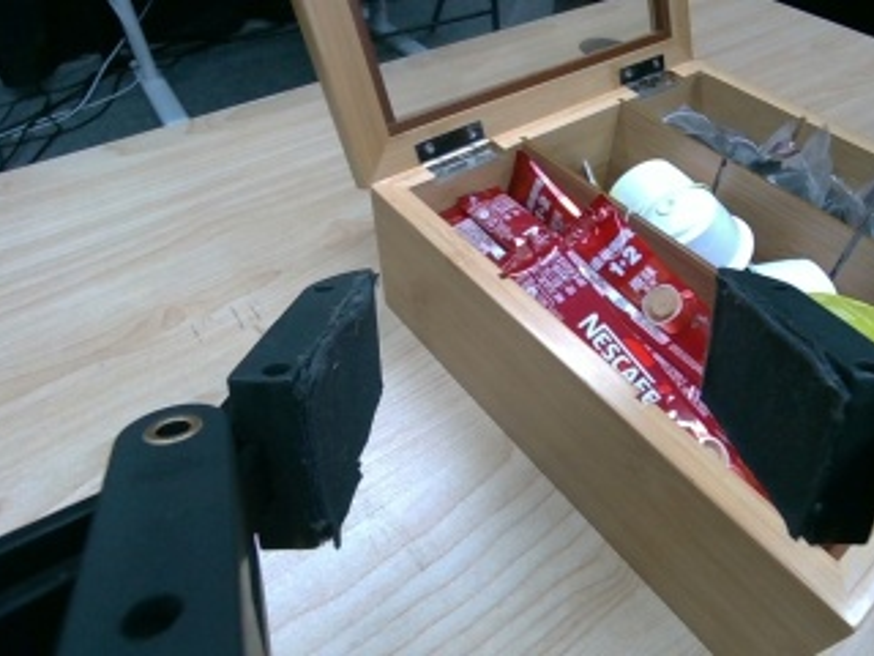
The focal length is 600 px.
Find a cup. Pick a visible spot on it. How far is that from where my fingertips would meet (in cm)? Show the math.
Where the fingertips would meet: at (531, 302), depth ≈ 10.8 cm
Cup: at (656, 189), depth ≈ 28.1 cm
Forward = object depth − fingertip depth = 28.1 − 10.8 = 17.3 cm
Right of the fingertips ≈ 6.7 cm
Down from the fingertips ≈ -6.1 cm
Distance = √(forward² + right² + down²) = √(17.3² + 6.7² + (-6.1)²) = 19.5 cm
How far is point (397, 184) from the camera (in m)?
0.26
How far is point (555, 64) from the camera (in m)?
0.31
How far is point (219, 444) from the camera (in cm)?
6.8
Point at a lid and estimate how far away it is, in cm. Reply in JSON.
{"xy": [542, 61], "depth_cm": 30.7}
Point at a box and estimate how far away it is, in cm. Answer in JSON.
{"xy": [768, 594], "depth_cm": 16.3}
